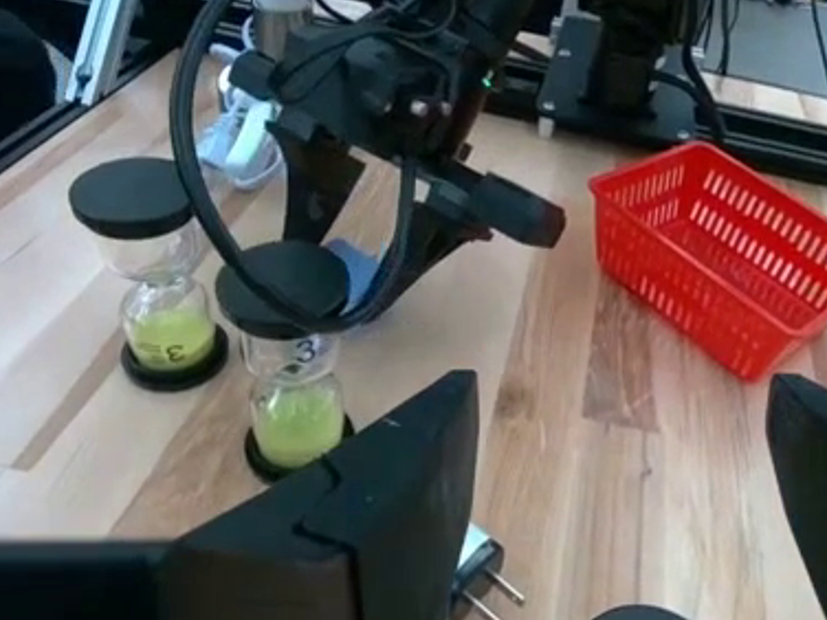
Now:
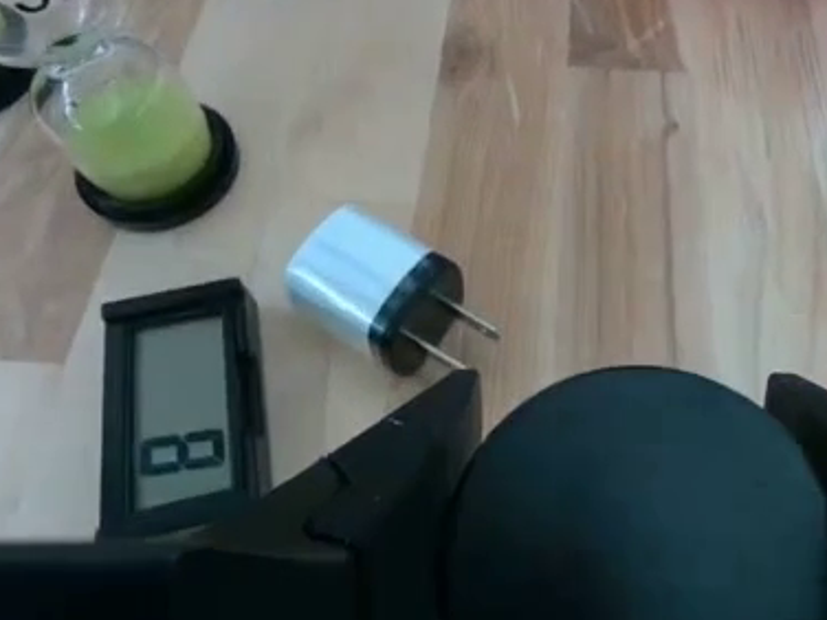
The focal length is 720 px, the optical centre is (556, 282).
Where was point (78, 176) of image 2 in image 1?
[250, 444]
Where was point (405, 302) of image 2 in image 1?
[470, 569]
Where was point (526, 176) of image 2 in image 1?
[547, 491]
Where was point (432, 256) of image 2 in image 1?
[490, 541]
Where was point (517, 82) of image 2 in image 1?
[547, 423]
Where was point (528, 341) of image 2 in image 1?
[539, 611]
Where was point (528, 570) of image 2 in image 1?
moved
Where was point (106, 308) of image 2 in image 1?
hidden
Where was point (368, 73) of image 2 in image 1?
hidden
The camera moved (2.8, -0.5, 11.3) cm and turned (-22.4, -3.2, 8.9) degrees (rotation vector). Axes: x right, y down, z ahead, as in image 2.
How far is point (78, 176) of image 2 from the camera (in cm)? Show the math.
Same point in image 1: (250, 444)
Lens distortion: small
Without the rotation = (250, 444) rotated by (22.4, 3.2, -8.9) degrees = (308, 200)
Disparity in x = 308 − 78 = 230 px
Pixels from centre = 308 − 556 = -248 px
Depth = (focal length × move right − pixels from centre × move ahead) ÷ disparity = (720 × 2.8 − (-248) × 11.3) ÷ 230 = (2016 − (-2802.4)) ÷ 230 = 4818.4 ÷ 230 = 20.9 cm
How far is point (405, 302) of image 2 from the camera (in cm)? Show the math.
Same point in image 1: (470, 569)
Lens distortion: small
Without the rotation = (470, 569) rotated by (22.4, 3.2, -8.9) degrees = (537, 280)
Disparity in x = 537 − 405 = 132 px
Pixels from centre = 537 − 556 = -19 px
Depth = (focal length × move right − pixels from centre × move ahead) ÷ disparity = (720 × 2.8 − (-19) × 11.3) ÷ 132 = (2016 − (-214.7)) ÷ 132 = 2230.7 ÷ 132 = 16.9 cm
